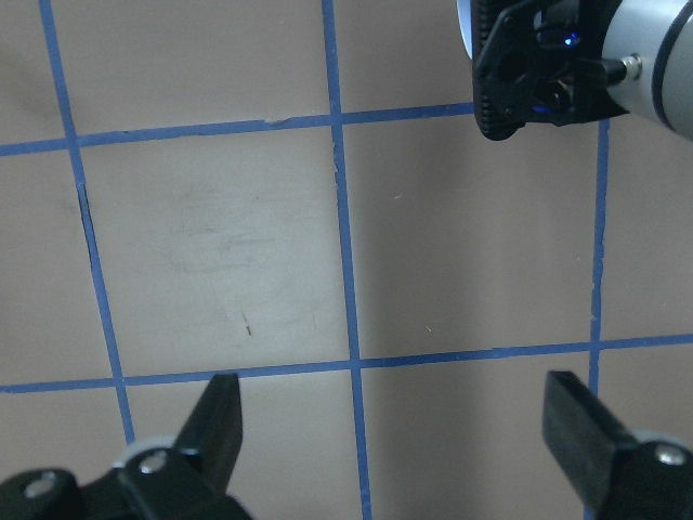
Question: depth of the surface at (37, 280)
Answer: It's roughly 48.4 centimeters from the lens.

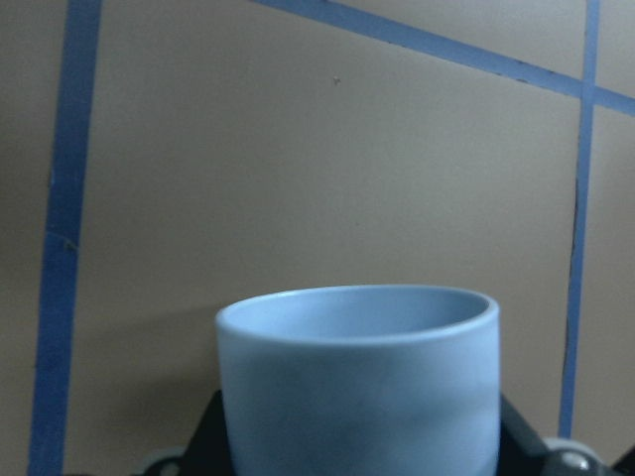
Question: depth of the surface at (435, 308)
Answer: It's roughly 17.7 centimeters from the lens.

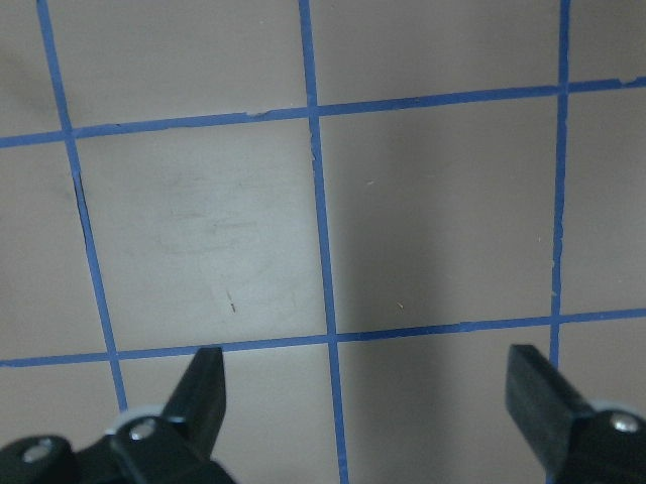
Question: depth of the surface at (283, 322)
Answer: It's roughly 50.3 centimeters from the lens.

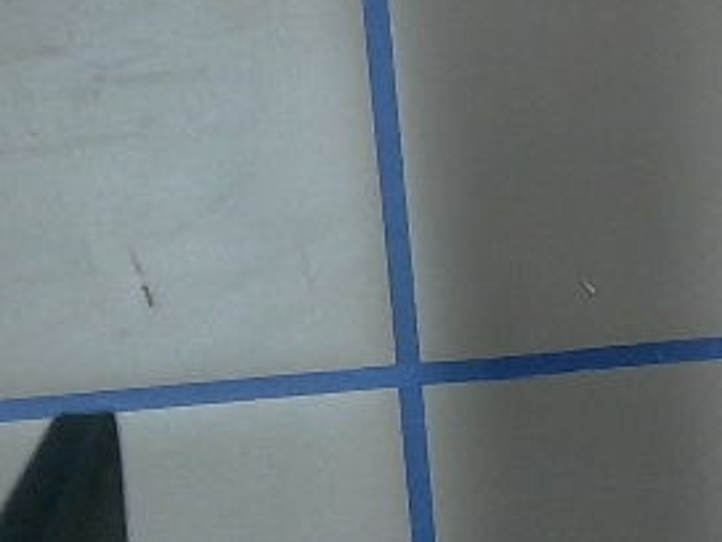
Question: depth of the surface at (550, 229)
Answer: It's roughly 49.0 centimeters from the lens.

